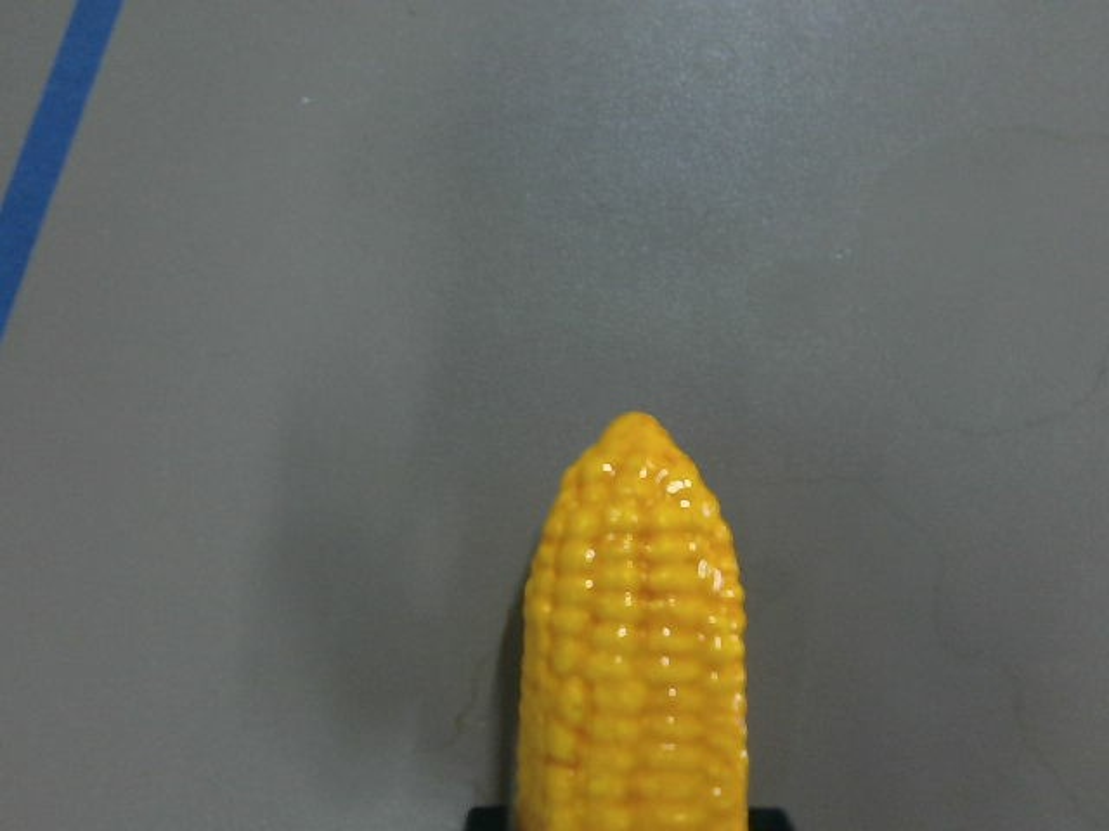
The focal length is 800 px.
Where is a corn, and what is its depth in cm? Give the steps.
Location: (633, 679)
Opposite edges: (525, 621), (744, 621)
Size in the image = 744 − 525 = 219 px
Actual size ≈ 3.8 cm
Depth = focal length × actual size ÷ size in the image = 800 × 3.8 ÷ 219 = 13.9 cm
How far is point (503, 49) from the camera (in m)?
0.18
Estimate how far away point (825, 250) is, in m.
0.18
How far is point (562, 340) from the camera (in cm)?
17.8
